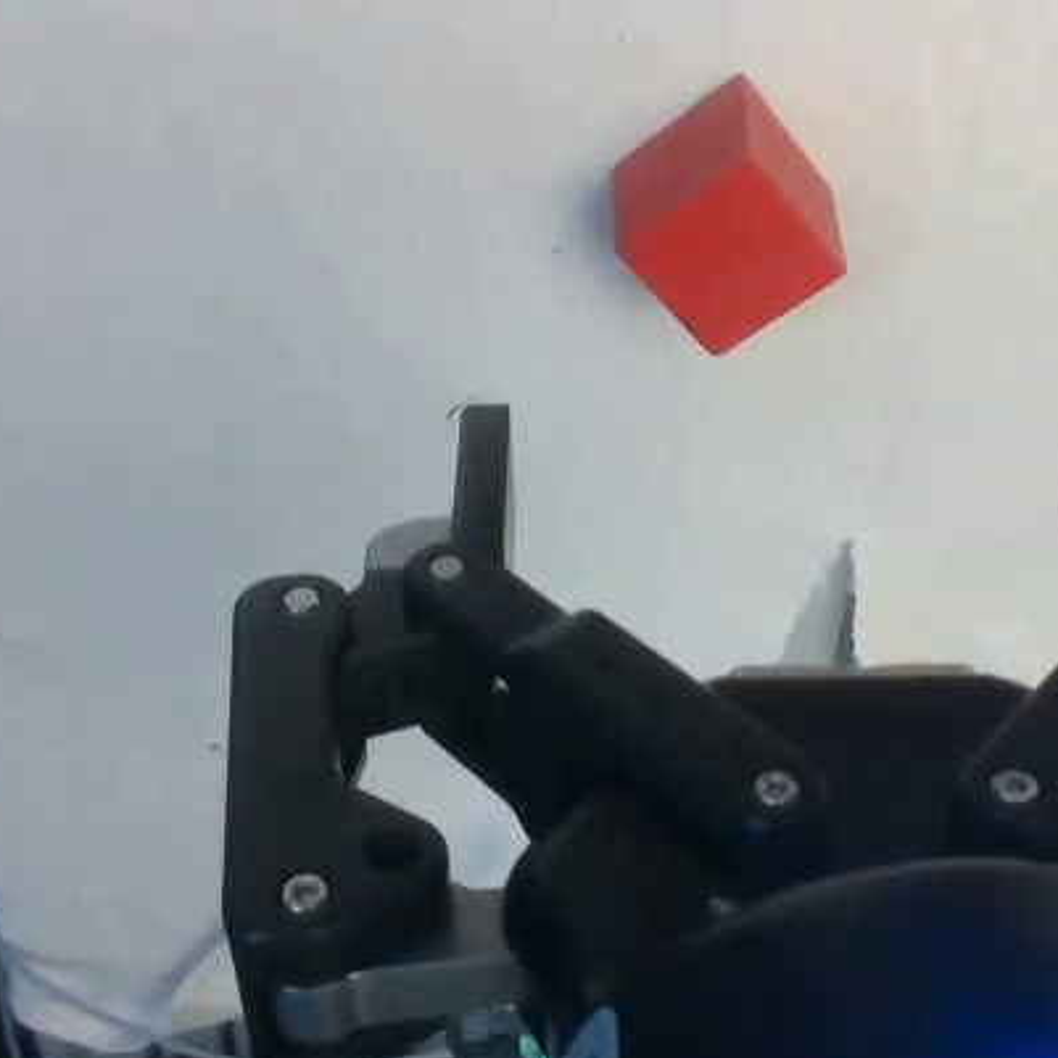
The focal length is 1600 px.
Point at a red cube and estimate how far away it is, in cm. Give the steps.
Pixel: (726, 209)
Opposite edges: (661, 133), (790, 310)
Size in the image = sqrt((790 - 661)^2 + (310 - 133)^2) = 219 px
Actual size ≈ 6.7 cm
Depth = focal length * actual size / size in the image = 1600 * 6.7 / 219 = 48.9 cm
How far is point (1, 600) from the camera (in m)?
0.641
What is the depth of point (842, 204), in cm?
51.1
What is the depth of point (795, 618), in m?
0.636
